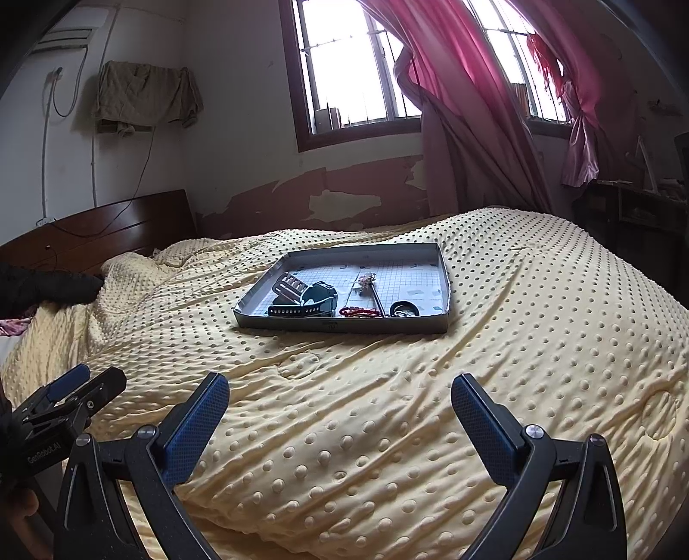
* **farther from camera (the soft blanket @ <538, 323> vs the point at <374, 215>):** the point at <374, 215>
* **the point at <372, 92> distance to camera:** 108.4 cm
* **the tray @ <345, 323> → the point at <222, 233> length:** 149.3 cm
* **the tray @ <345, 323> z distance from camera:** 36.4 cm
